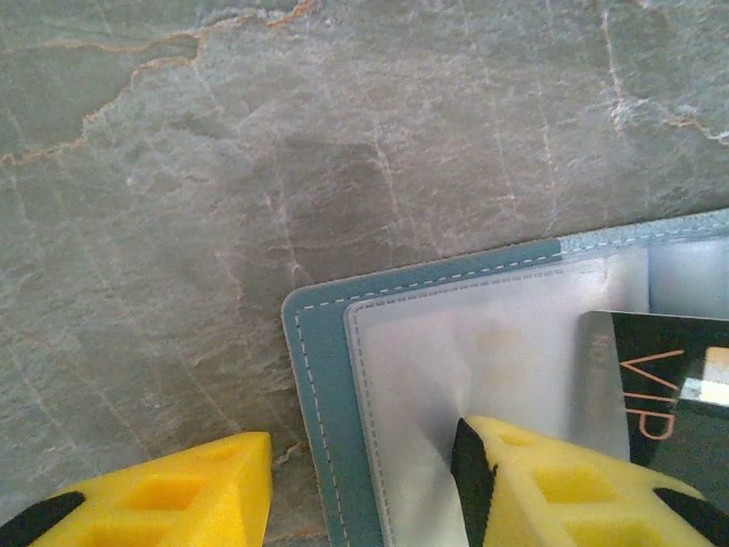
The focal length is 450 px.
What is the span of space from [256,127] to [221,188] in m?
0.013

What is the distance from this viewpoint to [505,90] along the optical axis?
88mm

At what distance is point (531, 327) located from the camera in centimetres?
9.3

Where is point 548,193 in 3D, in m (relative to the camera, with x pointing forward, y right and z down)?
(0.092, 0.039, -0.017)

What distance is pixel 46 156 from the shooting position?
0.080 meters

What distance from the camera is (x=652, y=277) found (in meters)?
0.095

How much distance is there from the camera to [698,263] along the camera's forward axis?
0.095 m

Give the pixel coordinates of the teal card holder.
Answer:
(314, 376)

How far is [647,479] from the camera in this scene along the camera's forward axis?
2.51 inches

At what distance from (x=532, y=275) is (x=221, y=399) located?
0.225 feet

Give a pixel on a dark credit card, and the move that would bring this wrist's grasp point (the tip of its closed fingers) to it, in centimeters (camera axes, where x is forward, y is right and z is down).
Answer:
(672, 376), offset (-0.6, 6.1, -1.5)

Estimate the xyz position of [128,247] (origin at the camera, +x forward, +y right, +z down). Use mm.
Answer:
(84, -44, -5)

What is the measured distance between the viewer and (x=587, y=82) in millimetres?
89

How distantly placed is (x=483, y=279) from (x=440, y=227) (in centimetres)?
1.4

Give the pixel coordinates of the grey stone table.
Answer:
[227,171]

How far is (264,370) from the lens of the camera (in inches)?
3.61

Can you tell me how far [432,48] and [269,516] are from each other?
0.337 feet
